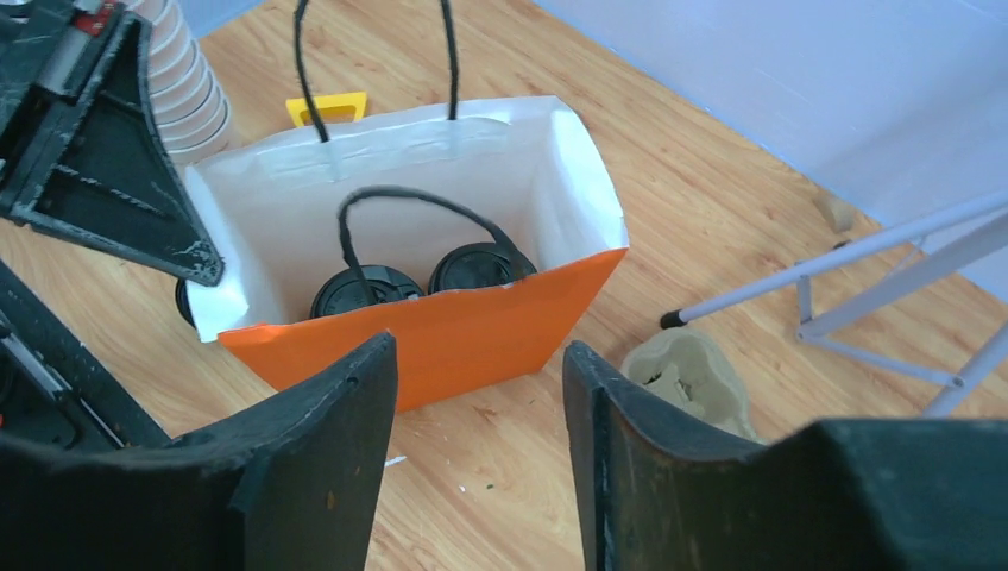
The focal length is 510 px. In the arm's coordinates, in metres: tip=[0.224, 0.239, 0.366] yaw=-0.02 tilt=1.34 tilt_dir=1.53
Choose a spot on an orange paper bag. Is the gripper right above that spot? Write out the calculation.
Orange paper bag: at (509, 159)
Where the gripper would land: (459, 476)
Error right in the picture: about 0.024 m
Error up in the picture: about 0.181 m
Picture right, in the arm's axes = (cos(yaw), sin(yaw)) = (cos(-0.02), sin(-0.02)) = (1.000, -0.020)
Picture up, in the arm's axes = (-sin(yaw), cos(yaw)) = (0.020, 1.000)
Move = error right * picture right + error up * picture up = 0.024 * (1.000, -0.020) + 0.181 * (0.020, 1.000) = (0.028, 0.181) m
Goal = tip + move = (0.224, 0.239) + (0.028, 0.181) = (0.252, 0.420) m
Distance to move = sqrt(0.028^2 + 0.181^2) = 0.183 m
Lined up (within 0.02 m)? 0.183 >= 0.02, so no
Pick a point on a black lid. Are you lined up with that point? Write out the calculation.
Black lid: at (473, 268)
Where the gripper would land: (459, 476)
Error right in the picture: about 0.004 m
Error up in the picture: about 0.141 m
Picture right, in the arm's axes = (cos(yaw), sin(yaw)) = (cos(-0.02), sin(-0.02)) = (1.000, -0.020)
Picture up, in the arm's axes = (-sin(yaw), cos(yaw)) = (0.020, 1.000)
Move = error right * picture right + error up * picture up = 0.004 * (1.000, -0.020) + 0.141 * (0.020, 1.000) = (0.007, 0.141) m
Goal = tip + move = (0.224, 0.239) + (0.007, 0.141) = (0.231, 0.380) m
Distance to move = sqrt(0.007^2 + 0.141^2) = 0.141 m
Lined up (within 0.02 m)? 0.141 >= 0.02, so no
